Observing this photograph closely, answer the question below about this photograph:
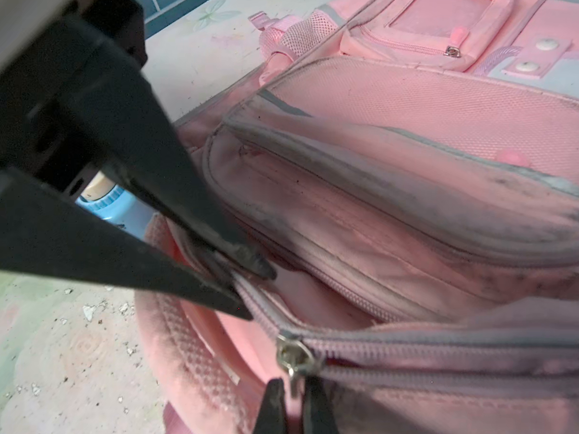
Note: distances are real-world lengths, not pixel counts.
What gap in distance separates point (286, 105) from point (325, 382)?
168 millimetres

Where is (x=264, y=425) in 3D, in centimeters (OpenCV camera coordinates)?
(-0.6, 4.4, 7.5)

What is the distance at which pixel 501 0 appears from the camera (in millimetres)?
270

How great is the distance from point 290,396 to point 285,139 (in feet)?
0.399

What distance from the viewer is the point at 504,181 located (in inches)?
5.71

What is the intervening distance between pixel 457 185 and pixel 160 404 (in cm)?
20.8

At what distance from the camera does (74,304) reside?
0.881 feet

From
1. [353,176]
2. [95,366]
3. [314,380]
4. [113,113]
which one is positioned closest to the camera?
[113,113]

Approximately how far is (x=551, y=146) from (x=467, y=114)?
43mm

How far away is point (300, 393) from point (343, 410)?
0.49 inches

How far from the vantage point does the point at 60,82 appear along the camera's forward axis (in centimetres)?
6.3

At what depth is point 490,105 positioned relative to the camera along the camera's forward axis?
18.1cm

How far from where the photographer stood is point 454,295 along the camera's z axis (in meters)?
0.124

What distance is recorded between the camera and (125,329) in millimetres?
243

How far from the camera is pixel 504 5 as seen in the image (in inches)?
10.38

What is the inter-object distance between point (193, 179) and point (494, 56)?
0.849 ft

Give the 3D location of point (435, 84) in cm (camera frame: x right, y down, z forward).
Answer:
(9.3, -7.8, 20.3)

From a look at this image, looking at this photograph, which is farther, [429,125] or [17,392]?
[17,392]

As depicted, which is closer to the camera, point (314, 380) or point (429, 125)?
point (314, 380)

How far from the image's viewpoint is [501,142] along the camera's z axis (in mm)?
164

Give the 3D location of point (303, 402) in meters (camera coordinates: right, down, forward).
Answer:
(0.004, 0.044, 0.084)

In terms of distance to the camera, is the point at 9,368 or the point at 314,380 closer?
the point at 314,380

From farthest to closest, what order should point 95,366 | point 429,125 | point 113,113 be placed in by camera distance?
point 95,366, point 429,125, point 113,113
